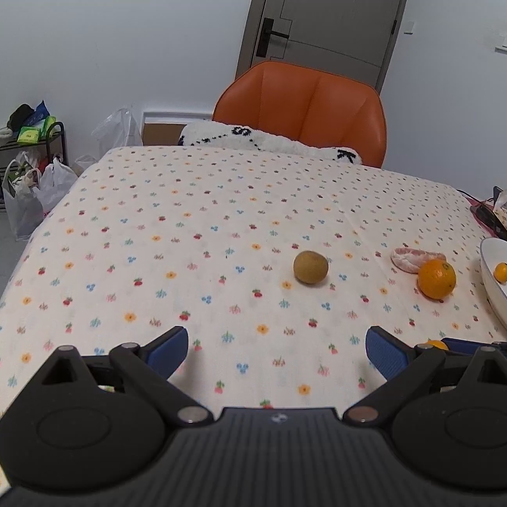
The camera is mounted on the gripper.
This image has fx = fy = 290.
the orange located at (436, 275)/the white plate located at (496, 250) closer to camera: orange
